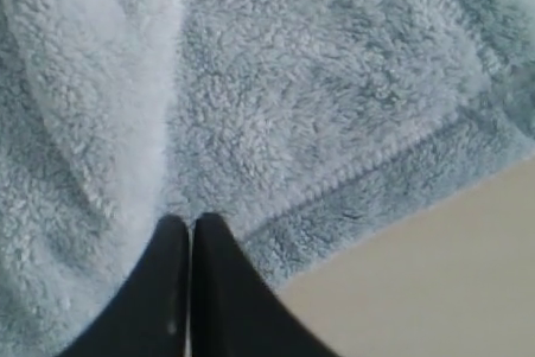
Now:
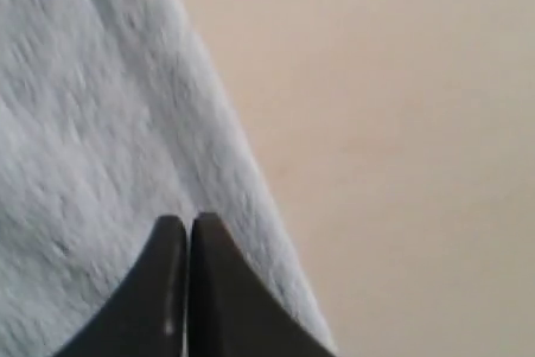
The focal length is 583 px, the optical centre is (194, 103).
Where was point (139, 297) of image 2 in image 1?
on the gripper
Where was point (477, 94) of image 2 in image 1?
out of view
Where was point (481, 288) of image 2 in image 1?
out of view
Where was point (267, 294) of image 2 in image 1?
on the gripper
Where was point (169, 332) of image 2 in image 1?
on the gripper
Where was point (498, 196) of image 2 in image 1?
out of view
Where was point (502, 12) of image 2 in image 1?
out of view
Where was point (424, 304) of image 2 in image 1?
out of view
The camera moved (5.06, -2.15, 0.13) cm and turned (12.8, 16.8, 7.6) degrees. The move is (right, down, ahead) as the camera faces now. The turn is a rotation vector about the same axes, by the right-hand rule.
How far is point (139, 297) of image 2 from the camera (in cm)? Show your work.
Same point in image 1: it moves with the camera, so can't triangulate
Estimated depth: about 8.5 cm
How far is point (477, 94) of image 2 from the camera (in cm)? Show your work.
Same point in image 1: out of view, so can't triangulate
Estimated depth: about 18.8 cm
